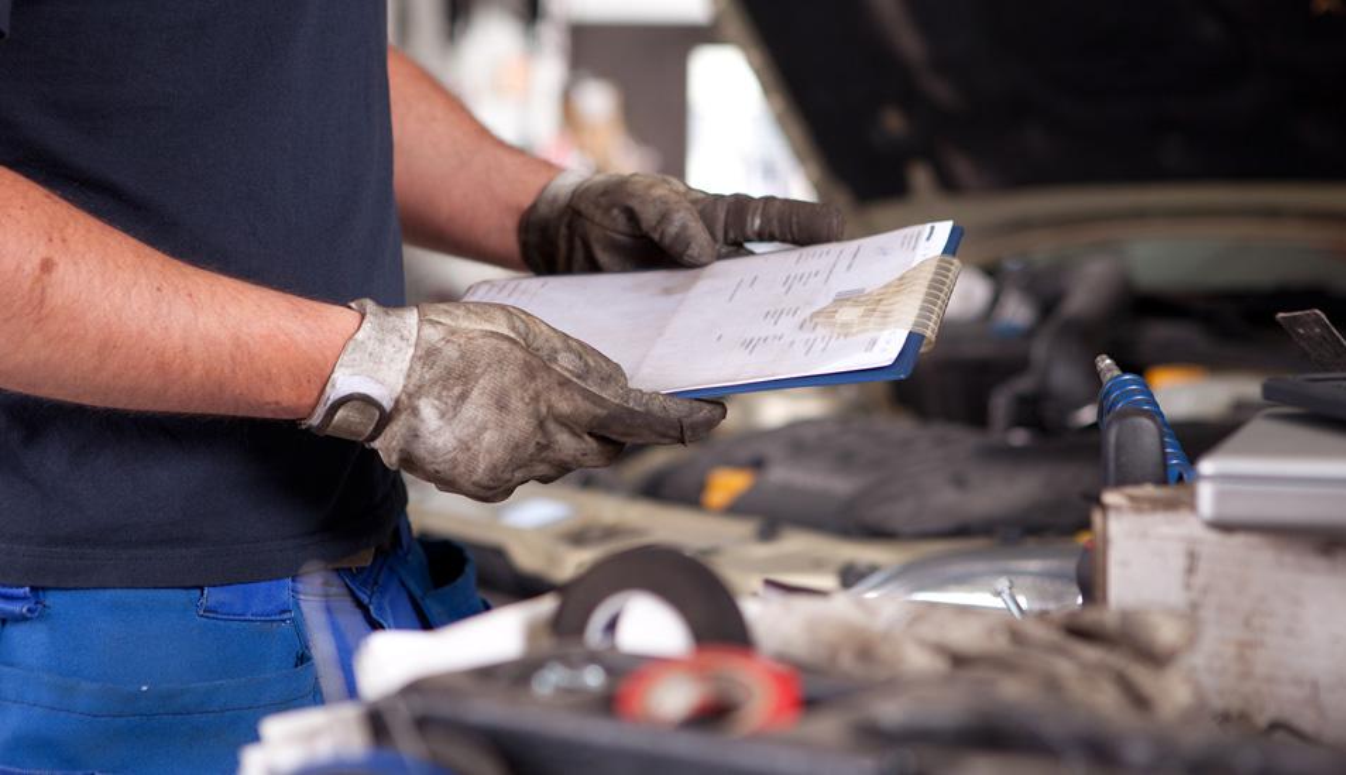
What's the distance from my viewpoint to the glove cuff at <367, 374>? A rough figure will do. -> ~119cm
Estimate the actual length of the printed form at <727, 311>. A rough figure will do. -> ~29cm
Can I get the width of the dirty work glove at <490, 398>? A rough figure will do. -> ~11cm
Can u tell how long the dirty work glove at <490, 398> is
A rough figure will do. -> ~22cm
